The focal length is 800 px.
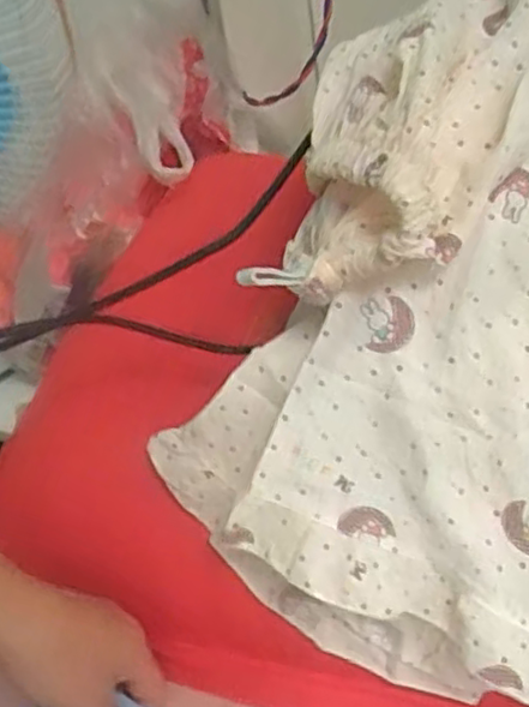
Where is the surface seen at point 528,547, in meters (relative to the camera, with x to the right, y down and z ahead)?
(0.118, 0.087, 0.345)

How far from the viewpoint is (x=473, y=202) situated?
338mm

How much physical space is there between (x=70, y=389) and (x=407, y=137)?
292mm

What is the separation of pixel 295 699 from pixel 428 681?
0.081 metres

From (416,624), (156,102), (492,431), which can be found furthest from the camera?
(156,102)

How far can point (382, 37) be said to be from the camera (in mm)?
425

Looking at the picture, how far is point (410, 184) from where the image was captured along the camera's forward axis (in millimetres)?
313

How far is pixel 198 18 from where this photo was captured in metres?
0.714

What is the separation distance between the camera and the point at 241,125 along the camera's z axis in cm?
67.3

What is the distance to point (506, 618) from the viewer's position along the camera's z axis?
34.1cm

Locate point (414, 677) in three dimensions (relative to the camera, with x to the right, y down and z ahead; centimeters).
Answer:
(7.7, 16.7, 39.6)

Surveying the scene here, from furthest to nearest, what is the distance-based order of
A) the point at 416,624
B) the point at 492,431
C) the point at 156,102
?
1. the point at 156,102
2. the point at 416,624
3. the point at 492,431

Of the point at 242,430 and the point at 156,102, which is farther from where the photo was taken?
the point at 156,102

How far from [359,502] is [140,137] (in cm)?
34.1

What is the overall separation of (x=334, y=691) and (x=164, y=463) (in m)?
0.156

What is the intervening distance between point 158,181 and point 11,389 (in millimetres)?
244

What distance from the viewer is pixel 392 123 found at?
0.330 m

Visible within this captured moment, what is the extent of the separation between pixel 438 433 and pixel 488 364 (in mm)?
38

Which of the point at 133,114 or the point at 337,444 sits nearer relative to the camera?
the point at 337,444

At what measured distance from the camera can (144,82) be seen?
59.6cm

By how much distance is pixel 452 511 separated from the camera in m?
0.349

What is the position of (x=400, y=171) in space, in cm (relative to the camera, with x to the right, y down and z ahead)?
(5.3, -7.1, 31.5)
